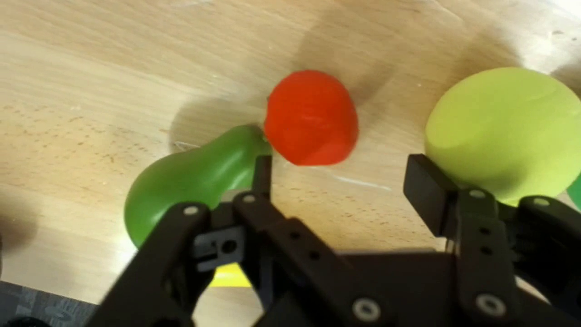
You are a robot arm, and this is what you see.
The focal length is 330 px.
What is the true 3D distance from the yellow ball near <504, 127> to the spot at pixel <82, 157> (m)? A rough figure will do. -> 0.25
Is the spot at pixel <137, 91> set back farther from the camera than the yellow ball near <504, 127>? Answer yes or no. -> Yes.
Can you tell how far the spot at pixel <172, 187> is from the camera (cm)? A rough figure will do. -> 16
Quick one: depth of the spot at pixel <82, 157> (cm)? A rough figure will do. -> 23
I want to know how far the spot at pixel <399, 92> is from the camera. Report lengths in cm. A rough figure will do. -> 18
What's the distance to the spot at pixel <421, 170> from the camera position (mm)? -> 143
